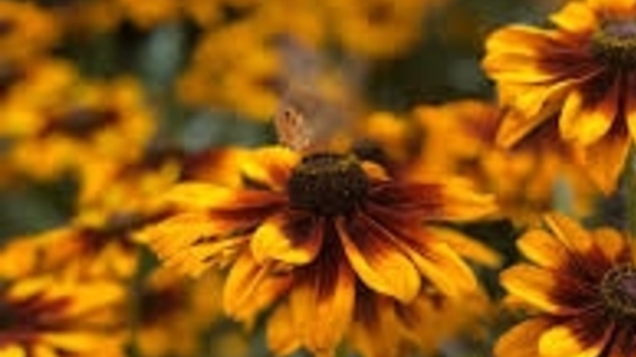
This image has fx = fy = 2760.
Question: Grasp planning: width of the orange petal at <378, 258>?
Answer: 1.2 cm

Question: How wide does the hand have to open to take the flower disc florets at <328, 185>?
Answer: 2.0 cm

Question: Work out how far the flower disc florets at <328, 185> is from the camera's viewpoint.
a. 67.9 cm b. 47.0 cm c. 141.5 cm d. 98.0 cm
Answer: a. 67.9 cm

Question: depth of the flower at <316, 239>
a. 66.7 cm b. 37.8 cm c. 117.5 cm d. 207.0 cm
Answer: a. 66.7 cm

Question: Checking: how far is the orange petal at <378, 258> from my camera right now?
a. 46.5 cm b. 94.1 cm c. 66.2 cm
Answer: c. 66.2 cm

